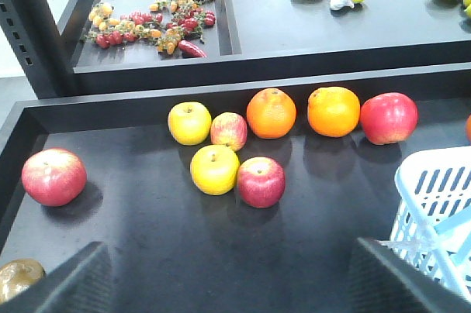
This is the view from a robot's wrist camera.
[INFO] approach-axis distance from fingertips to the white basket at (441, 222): 0.24 metres
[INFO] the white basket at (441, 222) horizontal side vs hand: right
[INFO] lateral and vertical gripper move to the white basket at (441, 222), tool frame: right: 0.21 metres / down: 0.12 metres
